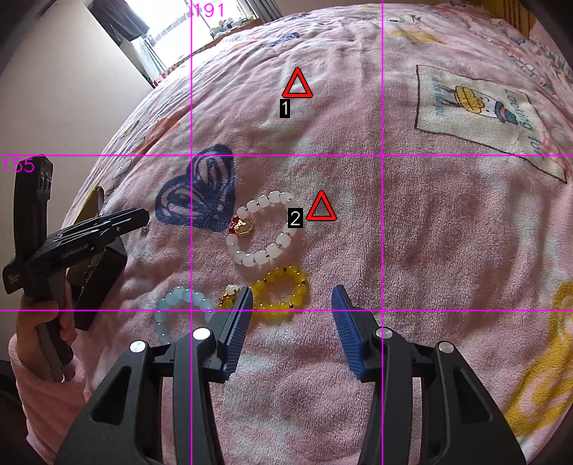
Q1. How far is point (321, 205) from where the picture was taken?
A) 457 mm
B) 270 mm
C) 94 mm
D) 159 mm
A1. D)

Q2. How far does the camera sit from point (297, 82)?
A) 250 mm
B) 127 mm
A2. A)

